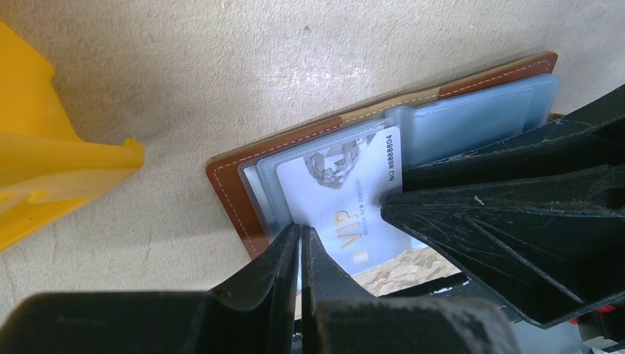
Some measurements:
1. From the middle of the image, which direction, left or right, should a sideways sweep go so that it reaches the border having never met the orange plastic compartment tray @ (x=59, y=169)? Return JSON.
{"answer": "right"}
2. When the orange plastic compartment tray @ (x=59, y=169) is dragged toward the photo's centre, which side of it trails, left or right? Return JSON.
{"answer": "left"}
